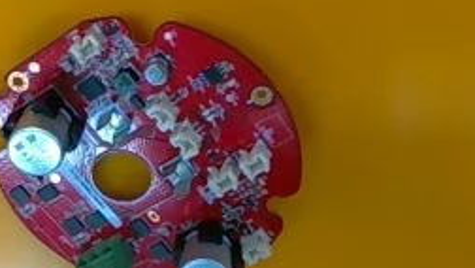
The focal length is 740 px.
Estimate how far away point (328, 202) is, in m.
0.238
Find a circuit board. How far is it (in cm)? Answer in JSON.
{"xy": [202, 127], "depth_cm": 21.3}
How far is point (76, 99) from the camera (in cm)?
21.2
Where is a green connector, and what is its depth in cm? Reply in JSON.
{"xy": [106, 265], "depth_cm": 22.3}
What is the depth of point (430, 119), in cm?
22.9
